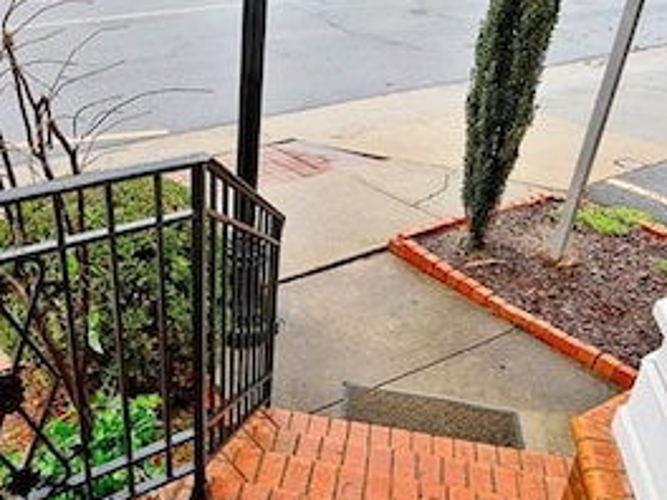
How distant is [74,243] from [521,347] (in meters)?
2.78

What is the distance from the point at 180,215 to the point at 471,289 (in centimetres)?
262

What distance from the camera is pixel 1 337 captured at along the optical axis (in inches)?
101

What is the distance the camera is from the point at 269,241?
2.63 meters

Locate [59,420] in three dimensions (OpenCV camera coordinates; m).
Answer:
(-1.04, 0.64, 2.60)

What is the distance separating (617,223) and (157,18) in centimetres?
685

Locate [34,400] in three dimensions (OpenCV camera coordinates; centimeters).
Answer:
(-124, 62, 284)

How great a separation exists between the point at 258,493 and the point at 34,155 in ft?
5.01

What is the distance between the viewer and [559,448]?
3.24 meters

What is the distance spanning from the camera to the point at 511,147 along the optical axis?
420 cm

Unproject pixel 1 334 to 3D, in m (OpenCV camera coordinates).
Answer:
(-1.25, 0.32, 2.56)

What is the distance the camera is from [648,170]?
6216 millimetres

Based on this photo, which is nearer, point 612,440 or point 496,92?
point 612,440

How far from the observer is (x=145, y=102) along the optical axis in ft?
22.3

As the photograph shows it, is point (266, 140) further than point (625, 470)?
Yes

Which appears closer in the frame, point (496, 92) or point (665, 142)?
point (496, 92)

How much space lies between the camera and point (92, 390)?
2.76 meters

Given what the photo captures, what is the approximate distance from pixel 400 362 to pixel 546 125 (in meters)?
4.15

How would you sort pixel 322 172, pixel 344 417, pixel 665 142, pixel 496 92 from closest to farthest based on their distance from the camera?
pixel 344 417, pixel 496 92, pixel 322 172, pixel 665 142

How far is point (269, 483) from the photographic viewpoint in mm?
2337

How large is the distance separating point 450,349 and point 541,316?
0.58 metres

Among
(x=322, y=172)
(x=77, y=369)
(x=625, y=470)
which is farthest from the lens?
(x=322, y=172)

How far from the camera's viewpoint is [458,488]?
2626mm
